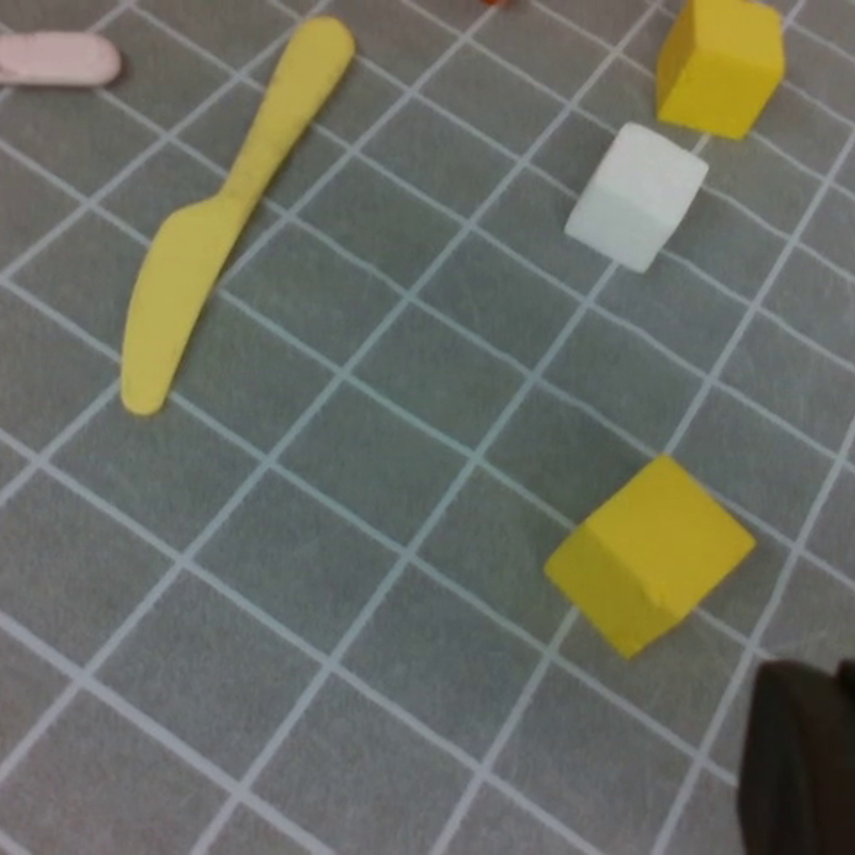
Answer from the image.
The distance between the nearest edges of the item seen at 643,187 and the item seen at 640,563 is 3.8in.
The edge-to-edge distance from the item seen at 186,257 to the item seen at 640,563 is 4.6in.
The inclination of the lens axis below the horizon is 57°.
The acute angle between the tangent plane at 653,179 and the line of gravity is 84°.
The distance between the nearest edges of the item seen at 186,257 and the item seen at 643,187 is 3.6in.
